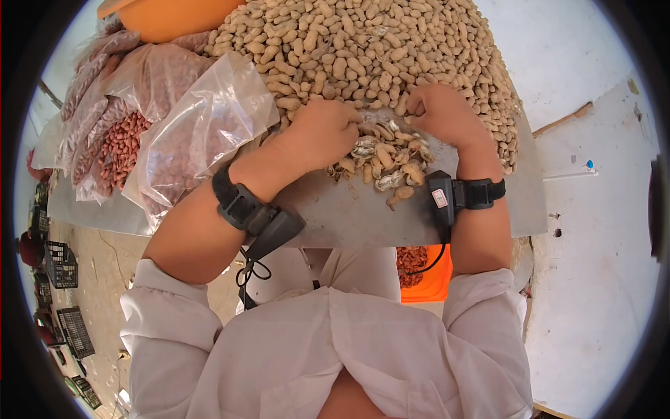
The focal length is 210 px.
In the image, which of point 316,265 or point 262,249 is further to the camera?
point 316,265

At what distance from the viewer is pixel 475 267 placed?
0.779ft

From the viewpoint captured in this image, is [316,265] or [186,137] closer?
[186,137]

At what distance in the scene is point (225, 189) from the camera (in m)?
0.176

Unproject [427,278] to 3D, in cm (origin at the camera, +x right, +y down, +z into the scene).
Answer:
(45.8, 36.2, 101.0)

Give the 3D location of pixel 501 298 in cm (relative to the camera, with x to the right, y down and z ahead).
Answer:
(20.1, 11.2, 19.1)

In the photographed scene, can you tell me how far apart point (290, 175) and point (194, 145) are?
0.121m

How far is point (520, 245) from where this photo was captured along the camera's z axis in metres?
1.293

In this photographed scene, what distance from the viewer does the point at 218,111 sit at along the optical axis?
168mm

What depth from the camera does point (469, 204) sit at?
8.90 inches

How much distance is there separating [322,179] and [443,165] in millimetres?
187

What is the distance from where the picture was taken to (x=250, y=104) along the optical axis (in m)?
0.244

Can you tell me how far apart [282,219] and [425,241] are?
196 millimetres

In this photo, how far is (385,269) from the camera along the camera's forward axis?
1.799 feet

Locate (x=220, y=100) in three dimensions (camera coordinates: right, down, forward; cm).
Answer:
(-11.3, -10.3, 16.0)

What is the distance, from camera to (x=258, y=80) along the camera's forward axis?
0.227 meters

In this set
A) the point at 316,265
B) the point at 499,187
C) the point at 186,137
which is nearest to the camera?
the point at 186,137

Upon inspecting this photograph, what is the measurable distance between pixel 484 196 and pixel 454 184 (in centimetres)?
4.4

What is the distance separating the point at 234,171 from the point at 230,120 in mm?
52

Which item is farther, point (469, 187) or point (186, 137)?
point (469, 187)

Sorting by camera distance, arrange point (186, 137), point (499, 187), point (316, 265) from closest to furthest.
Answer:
1. point (186, 137)
2. point (499, 187)
3. point (316, 265)

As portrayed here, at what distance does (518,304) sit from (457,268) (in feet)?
0.374

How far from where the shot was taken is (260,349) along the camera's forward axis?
164 millimetres
